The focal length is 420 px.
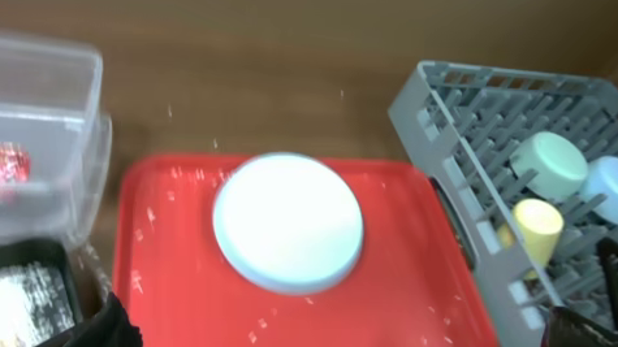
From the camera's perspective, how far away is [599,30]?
0.867m

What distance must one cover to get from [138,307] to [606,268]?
17.17 inches

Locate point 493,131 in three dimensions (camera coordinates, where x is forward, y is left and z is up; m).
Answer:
(0.709, -0.321, 0.072)

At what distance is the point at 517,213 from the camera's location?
1.587ft

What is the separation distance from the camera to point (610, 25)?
0.859 meters

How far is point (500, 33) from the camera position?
82.8 centimetres

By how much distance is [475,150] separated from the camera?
26.53 inches

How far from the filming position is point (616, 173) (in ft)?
1.995

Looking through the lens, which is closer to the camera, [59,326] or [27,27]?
[59,326]

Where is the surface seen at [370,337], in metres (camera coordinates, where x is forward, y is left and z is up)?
(0.448, -0.066, -0.177)

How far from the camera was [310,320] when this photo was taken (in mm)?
445

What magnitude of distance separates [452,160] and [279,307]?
0.303 m

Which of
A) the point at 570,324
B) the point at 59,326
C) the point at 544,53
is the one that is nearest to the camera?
the point at 570,324

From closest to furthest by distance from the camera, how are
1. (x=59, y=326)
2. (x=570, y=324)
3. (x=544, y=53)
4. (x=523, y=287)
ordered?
(x=570, y=324) → (x=59, y=326) → (x=523, y=287) → (x=544, y=53)

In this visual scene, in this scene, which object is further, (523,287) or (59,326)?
(523,287)

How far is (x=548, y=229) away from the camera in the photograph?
464 millimetres

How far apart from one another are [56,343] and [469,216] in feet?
1.709

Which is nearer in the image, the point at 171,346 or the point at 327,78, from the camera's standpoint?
the point at 171,346

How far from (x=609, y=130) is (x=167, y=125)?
32.40 inches

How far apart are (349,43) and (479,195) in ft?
1.314

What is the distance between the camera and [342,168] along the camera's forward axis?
1.920ft

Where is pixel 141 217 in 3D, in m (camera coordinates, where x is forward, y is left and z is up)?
(0.472, 0.181, -0.048)

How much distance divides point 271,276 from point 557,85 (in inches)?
26.40
